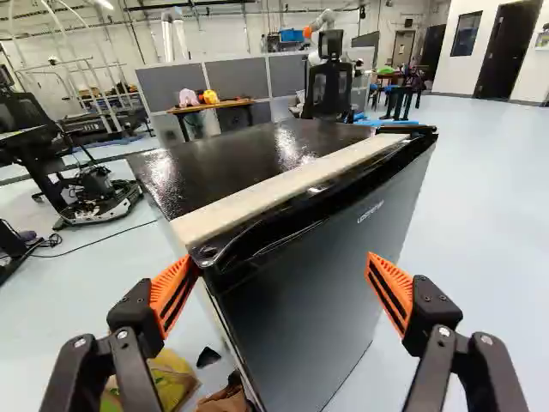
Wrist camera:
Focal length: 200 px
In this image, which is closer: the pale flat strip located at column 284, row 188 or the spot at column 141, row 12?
The pale flat strip located at column 284, row 188.
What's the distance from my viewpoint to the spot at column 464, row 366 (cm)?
10.2 cm.
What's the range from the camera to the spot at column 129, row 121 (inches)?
158.9 in.
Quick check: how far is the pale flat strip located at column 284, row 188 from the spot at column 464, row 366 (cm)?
18.8 cm.
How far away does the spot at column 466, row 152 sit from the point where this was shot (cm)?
234.6 cm.
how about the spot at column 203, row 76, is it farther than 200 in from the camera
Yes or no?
No.
